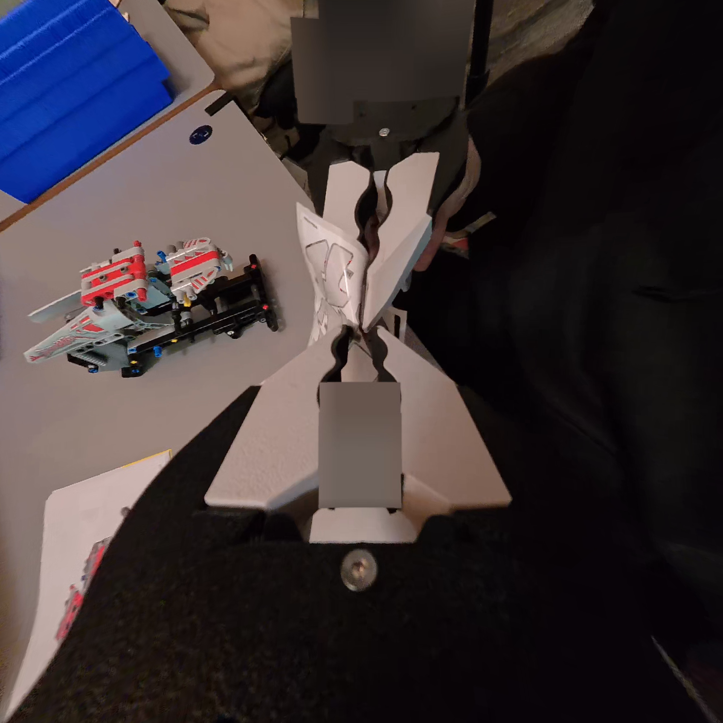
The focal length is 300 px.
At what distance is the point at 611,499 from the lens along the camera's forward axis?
18.2 centimetres

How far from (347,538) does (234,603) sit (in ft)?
0.617

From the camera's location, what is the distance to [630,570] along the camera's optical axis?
174 mm

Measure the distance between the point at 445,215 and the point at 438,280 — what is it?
114mm

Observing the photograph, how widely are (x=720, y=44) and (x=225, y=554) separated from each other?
0.252 m

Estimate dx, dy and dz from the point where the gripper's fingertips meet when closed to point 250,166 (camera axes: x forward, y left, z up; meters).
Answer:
(0.210, 0.132, 0.219)

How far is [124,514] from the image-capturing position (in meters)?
0.254

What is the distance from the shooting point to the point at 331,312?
144 mm

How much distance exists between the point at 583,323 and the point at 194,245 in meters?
0.283

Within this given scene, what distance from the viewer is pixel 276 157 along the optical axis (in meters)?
0.359

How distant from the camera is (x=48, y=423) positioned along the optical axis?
0.304 meters

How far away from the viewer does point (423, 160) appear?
0.160m

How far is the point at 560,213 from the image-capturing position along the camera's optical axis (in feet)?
0.660

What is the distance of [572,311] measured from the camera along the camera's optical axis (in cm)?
19.7

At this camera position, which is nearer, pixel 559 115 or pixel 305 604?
pixel 305 604

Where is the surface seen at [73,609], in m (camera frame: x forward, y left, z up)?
(0.237, 0.225, -0.193)

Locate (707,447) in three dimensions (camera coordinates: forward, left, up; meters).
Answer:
(0.135, -0.154, -0.038)

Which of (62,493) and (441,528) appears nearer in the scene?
(441,528)

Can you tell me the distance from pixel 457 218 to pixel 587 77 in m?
0.113

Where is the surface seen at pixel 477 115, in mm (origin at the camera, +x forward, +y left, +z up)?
(261, -100, 211)

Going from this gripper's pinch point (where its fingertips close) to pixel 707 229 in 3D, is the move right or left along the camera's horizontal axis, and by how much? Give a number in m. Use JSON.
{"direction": "right", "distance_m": 0.151}

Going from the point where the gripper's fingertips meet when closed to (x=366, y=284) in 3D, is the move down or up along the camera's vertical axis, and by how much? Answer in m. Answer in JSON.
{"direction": "up", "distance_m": 0.023}

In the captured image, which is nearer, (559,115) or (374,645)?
(374,645)

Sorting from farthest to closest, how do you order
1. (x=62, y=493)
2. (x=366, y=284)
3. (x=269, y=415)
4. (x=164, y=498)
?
(x=62, y=493) → (x=366, y=284) → (x=269, y=415) → (x=164, y=498)

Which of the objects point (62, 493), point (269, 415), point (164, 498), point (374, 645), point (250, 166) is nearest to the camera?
point (374, 645)

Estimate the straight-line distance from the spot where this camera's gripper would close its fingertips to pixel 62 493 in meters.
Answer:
0.326

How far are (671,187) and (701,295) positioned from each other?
2.12 inches
